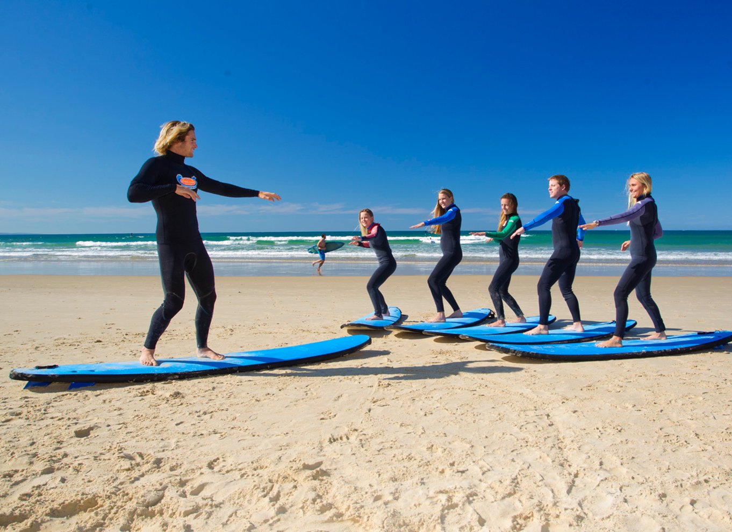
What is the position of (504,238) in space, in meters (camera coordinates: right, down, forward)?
(1.97, -0.38, 6.63)

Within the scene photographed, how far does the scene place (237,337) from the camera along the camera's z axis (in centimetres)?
663

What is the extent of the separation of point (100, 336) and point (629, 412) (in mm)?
6520

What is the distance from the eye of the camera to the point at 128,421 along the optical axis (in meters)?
3.40

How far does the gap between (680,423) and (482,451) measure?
155 cm

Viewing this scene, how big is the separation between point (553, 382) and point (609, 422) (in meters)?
1.02

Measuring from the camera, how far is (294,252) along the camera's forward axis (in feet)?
108

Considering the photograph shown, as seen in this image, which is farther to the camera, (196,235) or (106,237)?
(106,237)

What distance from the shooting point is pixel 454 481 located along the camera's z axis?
2.54 metres

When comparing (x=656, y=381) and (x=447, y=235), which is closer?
(x=656, y=381)

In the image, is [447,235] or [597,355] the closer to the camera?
[597,355]

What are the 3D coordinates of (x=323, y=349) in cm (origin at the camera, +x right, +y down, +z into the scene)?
(-48, 96, 539)

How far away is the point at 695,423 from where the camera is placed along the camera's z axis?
3.30 m

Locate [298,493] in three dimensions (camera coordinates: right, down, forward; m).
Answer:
(-0.35, 1.19, 2.45)

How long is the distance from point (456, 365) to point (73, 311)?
7454 millimetres

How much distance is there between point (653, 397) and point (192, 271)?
13.9 feet

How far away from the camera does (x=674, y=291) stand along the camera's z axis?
39.6 ft

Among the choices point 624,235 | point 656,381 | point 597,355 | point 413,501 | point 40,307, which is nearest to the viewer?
point 413,501

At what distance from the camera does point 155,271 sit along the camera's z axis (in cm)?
1977

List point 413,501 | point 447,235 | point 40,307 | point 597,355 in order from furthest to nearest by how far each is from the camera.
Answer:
point 40,307, point 447,235, point 597,355, point 413,501

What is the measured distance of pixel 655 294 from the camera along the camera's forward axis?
11.6 metres

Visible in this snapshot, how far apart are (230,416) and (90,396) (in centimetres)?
138

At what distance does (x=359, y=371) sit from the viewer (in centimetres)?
483
